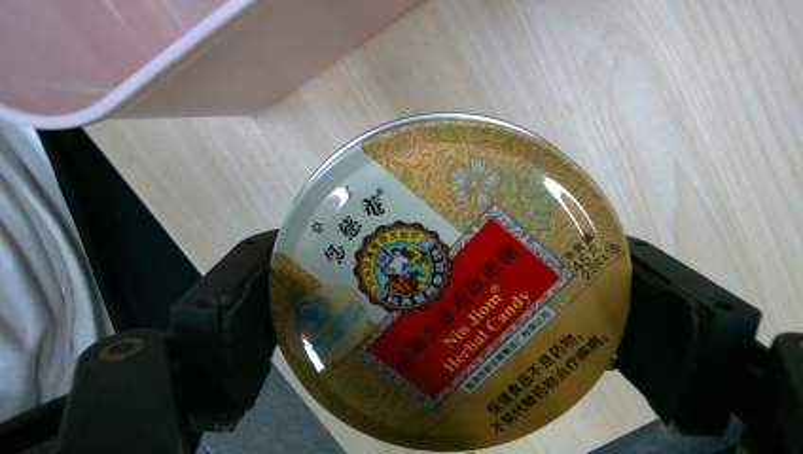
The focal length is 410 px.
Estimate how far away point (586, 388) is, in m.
0.07
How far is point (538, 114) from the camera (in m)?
0.21
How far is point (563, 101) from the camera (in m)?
0.21
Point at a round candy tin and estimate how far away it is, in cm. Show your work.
Pixel: (449, 263)
Edge pixels: (271, 281), (629, 281)
Apparent size = 629 − 271 = 358 px
Physical size ≈ 6.1 cm
Depth = focal length × physical size / apparent size = 410 × 6.1 / 358 = 7.0 cm
